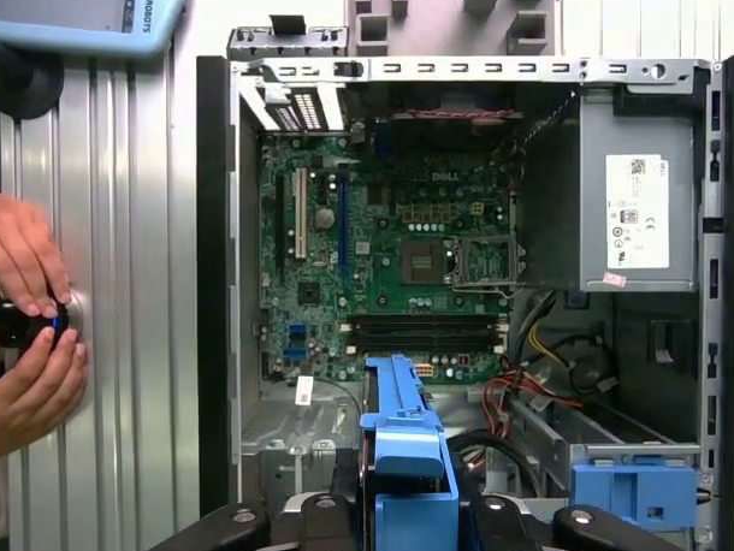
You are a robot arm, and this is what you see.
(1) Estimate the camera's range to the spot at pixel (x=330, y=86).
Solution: approx. 35.2 cm
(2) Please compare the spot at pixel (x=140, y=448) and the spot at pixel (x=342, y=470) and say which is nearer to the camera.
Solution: the spot at pixel (x=342, y=470)
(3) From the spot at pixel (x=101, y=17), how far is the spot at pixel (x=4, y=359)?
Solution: approx. 34.2 cm
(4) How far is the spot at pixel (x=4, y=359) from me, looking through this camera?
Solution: approx. 45.7 cm
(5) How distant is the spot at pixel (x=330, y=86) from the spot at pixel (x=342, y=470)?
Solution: approx. 29.3 cm
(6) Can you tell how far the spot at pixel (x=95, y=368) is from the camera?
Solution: approx. 49.0 cm
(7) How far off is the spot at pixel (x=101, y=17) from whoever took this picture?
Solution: approx. 45.9 cm
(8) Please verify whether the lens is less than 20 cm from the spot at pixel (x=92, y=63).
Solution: no
